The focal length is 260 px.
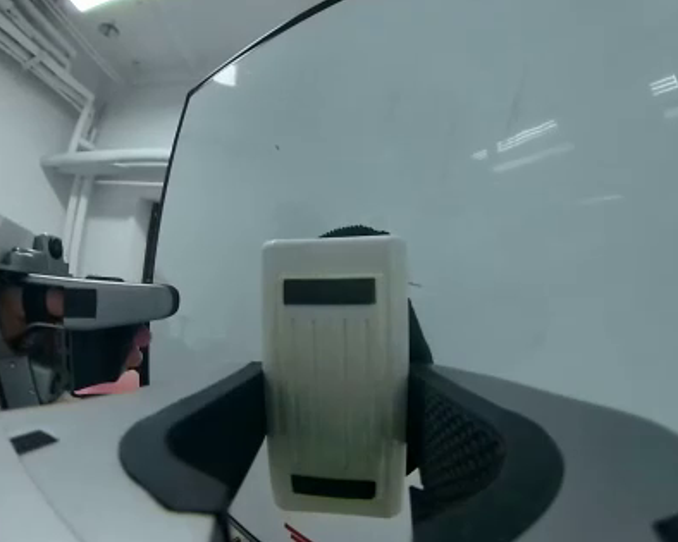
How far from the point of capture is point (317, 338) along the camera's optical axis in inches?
3.45

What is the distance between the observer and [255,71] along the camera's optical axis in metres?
0.374

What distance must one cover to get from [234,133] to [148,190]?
246.7 centimetres

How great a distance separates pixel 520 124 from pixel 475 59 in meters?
0.085

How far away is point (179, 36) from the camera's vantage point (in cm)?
153.8

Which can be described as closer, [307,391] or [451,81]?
[307,391]

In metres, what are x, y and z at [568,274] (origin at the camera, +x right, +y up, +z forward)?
(0.167, -0.006, 0.155)

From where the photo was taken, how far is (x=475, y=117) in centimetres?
19.1

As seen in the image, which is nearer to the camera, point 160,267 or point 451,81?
point 451,81

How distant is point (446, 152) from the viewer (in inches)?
8.12

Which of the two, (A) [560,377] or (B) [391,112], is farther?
(B) [391,112]

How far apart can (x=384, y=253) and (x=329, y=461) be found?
7.8cm

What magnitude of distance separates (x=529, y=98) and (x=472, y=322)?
0.195 m

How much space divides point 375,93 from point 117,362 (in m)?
0.348

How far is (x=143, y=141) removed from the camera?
193.1 centimetres

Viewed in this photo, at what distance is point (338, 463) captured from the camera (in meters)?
0.085

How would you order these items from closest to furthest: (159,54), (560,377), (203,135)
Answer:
(560,377) → (203,135) → (159,54)

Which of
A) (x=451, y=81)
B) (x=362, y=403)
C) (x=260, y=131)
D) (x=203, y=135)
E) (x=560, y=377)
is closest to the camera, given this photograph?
(x=362, y=403)

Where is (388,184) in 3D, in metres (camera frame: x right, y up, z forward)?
(0.047, 0.082, 0.237)

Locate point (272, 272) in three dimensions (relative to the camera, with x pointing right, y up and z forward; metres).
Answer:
(-0.024, -0.001, 0.092)

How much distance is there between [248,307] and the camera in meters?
0.338

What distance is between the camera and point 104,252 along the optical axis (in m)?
2.049

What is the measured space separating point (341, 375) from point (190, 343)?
17.31 inches
